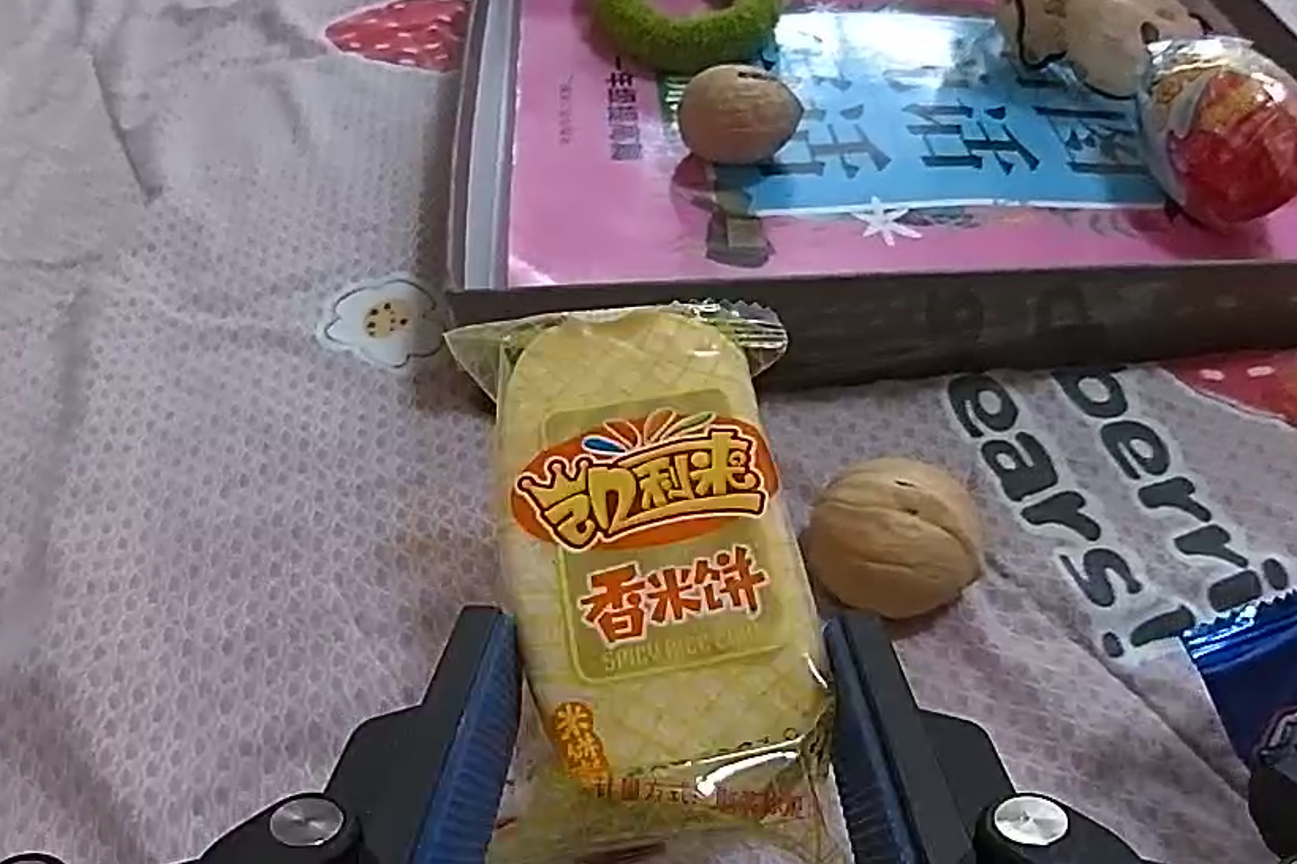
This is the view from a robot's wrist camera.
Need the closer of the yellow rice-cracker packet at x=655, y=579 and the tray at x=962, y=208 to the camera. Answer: the yellow rice-cracker packet
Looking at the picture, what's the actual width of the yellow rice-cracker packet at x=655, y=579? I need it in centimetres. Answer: 3.9 centimetres
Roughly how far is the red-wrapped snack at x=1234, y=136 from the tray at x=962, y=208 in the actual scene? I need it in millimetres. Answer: 86 millimetres
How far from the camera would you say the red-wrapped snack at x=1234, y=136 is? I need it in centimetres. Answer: 24.3 centimetres
